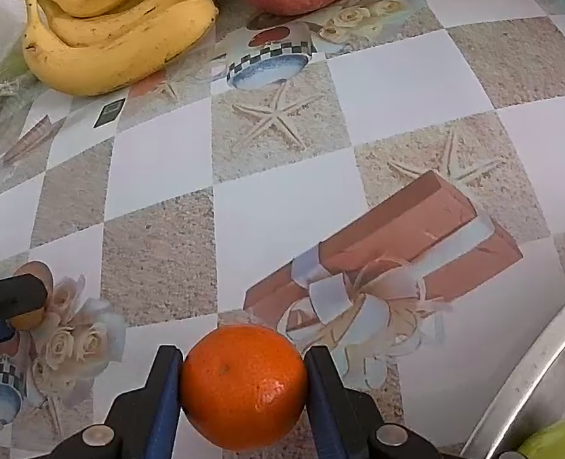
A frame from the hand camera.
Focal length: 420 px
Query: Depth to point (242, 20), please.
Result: 258 mm
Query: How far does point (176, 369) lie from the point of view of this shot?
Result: 107 mm
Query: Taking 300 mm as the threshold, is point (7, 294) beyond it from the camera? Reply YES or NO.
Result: NO
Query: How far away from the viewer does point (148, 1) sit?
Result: 255 mm
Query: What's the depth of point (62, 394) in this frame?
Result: 170 mm
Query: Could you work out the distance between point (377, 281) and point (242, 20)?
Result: 205 mm
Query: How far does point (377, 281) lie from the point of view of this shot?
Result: 146 mm
